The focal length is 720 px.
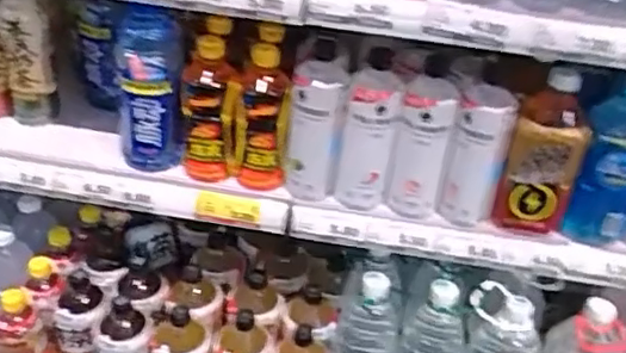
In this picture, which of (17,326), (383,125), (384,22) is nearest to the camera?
(384,22)

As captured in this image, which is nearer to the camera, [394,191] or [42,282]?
[394,191]

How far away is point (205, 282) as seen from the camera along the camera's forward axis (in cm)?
112.3

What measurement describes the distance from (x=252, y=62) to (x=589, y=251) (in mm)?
494

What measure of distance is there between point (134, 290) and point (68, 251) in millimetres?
137

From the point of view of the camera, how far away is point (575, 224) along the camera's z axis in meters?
0.940

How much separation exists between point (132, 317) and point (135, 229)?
0.212 m

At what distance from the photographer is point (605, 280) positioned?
0.934 m

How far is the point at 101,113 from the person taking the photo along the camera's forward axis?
1.053 metres

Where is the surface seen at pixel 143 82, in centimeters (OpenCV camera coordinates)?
(-20.8, -11.5, 88.8)

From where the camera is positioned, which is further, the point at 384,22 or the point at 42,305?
the point at 42,305

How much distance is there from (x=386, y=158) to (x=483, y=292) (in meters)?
0.219

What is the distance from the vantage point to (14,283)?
42.51 inches

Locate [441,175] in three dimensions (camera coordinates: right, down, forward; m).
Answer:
(0.160, -0.001, 0.896)

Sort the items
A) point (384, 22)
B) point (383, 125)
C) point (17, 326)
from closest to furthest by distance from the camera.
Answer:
point (384, 22), point (383, 125), point (17, 326)

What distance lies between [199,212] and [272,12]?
0.304 m

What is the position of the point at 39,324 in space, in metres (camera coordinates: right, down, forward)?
(-0.392, 0.213, 1.042)

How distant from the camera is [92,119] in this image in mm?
1053

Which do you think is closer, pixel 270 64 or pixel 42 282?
pixel 270 64

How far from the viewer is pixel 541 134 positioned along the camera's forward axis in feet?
2.817

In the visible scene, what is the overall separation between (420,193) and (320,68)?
0.203 m

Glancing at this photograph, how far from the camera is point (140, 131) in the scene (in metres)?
0.933

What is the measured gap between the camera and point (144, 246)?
47.83 inches
